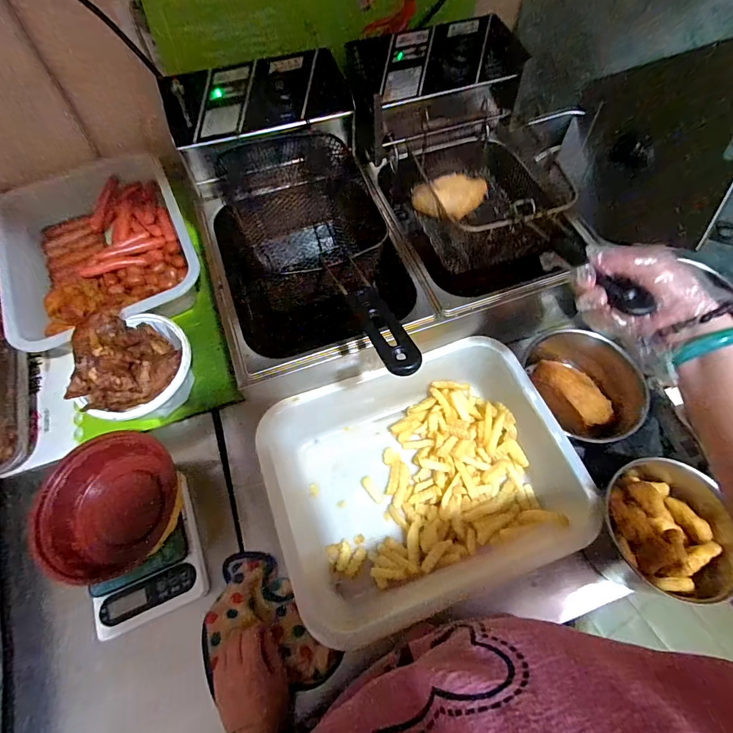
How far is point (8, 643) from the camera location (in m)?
0.48

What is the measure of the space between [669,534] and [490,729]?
40.3cm

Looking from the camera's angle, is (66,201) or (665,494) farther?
(66,201)

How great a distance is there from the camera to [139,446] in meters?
0.57

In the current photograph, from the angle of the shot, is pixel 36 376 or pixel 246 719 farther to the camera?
pixel 36 376

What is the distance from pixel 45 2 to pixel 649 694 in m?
1.04

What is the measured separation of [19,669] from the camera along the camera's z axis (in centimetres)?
47.7

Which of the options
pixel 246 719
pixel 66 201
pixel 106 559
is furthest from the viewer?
pixel 66 201

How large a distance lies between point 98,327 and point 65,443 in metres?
0.25

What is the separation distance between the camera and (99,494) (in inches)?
20.61

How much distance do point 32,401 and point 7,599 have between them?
27.0cm

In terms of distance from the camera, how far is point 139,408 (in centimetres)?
54.4

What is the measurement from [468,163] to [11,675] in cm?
96.9

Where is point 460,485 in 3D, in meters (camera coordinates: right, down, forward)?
(0.132, 0.167, 0.544)

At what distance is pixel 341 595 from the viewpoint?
0.50 meters

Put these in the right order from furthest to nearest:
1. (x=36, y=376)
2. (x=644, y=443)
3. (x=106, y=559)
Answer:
(x=36, y=376)
(x=644, y=443)
(x=106, y=559)

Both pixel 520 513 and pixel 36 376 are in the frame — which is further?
pixel 36 376

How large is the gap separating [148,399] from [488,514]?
1.650 feet

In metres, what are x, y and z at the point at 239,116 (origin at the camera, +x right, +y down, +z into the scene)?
(-0.178, -0.352, 0.546)

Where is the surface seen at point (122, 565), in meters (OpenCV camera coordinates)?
(-0.316, 0.257, 0.503)

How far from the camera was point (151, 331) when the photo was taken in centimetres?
59.1

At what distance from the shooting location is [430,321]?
1.725 feet

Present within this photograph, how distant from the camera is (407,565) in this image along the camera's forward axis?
0.51 m
